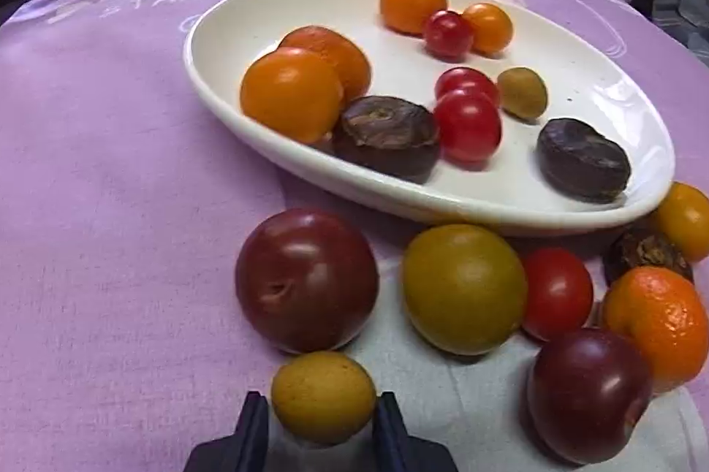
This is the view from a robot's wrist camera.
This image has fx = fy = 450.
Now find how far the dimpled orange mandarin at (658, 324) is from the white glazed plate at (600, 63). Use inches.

Approximately 8.3in.

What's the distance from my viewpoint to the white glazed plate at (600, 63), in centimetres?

The white glazed plate at (600, 63) sits about 21.9cm away.

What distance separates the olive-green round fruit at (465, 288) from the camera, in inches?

Its depth is about 4.6in.

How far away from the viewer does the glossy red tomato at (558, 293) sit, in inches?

It's roughly 5.0in from the lens.

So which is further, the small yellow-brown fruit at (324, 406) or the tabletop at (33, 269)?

The tabletop, by depth.

